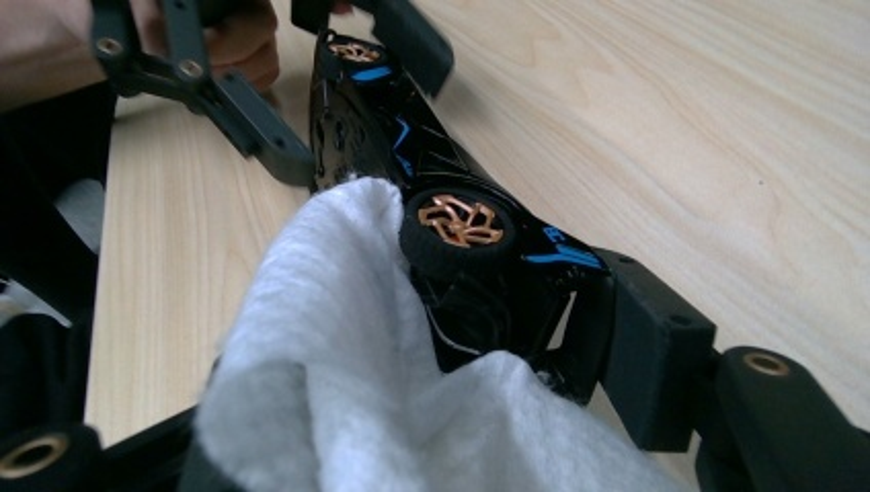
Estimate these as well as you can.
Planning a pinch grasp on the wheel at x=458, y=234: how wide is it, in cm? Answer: 2.1 centimetres
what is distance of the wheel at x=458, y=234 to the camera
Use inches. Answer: 3.3 inches
